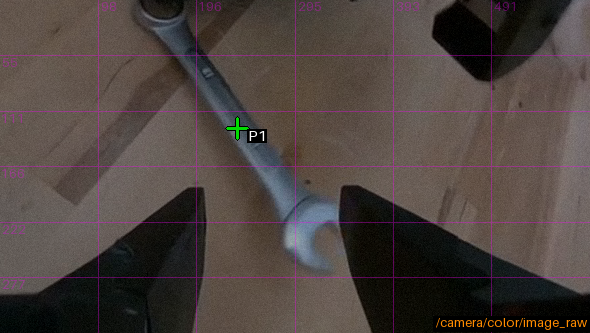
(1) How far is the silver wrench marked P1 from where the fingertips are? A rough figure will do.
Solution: Looks like 5 cm.
